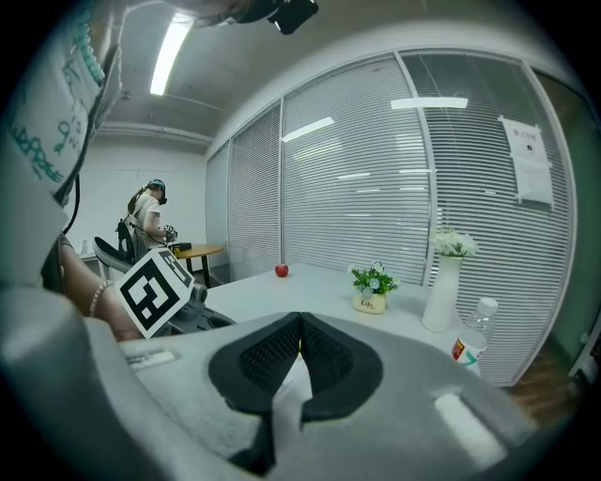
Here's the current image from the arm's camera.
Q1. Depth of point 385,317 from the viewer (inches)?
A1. 16.7 inches

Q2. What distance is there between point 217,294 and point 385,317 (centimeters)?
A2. 70.3 centimeters

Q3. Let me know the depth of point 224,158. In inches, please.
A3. 75.3 inches

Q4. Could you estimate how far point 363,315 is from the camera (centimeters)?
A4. 44.9 centimeters

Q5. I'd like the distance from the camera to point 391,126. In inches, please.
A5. 25.7 inches

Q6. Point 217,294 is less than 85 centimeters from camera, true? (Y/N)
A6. Y

